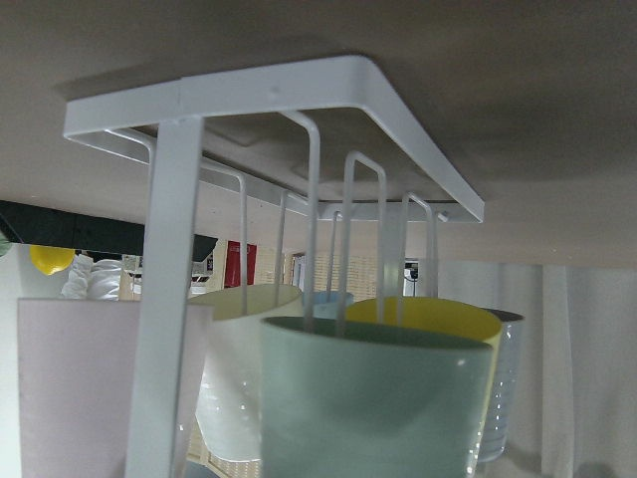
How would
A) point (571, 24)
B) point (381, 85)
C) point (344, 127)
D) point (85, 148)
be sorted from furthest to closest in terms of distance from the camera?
point (85, 148) → point (344, 127) → point (381, 85) → point (571, 24)

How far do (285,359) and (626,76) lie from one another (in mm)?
124

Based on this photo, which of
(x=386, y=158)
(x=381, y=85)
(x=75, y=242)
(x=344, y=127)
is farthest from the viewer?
(x=75, y=242)

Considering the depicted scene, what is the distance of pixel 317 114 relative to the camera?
0.177 meters

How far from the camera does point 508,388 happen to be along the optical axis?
0.265m

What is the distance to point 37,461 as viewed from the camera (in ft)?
0.537

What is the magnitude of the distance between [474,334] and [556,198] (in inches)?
5.09

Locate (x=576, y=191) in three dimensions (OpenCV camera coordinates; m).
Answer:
(0.151, -0.029, 0.271)

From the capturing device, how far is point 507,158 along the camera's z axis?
21.6cm

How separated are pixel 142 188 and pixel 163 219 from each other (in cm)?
24.3

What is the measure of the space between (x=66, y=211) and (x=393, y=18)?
573mm

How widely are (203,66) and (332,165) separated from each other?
0.120 meters

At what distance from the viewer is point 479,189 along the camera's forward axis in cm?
28.4

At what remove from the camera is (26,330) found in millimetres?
166

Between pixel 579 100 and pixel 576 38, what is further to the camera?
pixel 579 100

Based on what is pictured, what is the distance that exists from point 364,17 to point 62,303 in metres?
0.134

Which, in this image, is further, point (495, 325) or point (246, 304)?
point (246, 304)

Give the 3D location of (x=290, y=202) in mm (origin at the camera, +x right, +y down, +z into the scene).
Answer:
(-21, -28, 336)

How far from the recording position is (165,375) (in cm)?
14.5

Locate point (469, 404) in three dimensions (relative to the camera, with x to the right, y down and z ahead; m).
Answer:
(0.041, 0.045, 0.128)

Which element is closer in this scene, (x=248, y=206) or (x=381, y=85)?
(x=381, y=85)

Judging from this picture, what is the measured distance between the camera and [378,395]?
11.7 centimetres

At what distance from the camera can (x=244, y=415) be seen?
0.235 metres
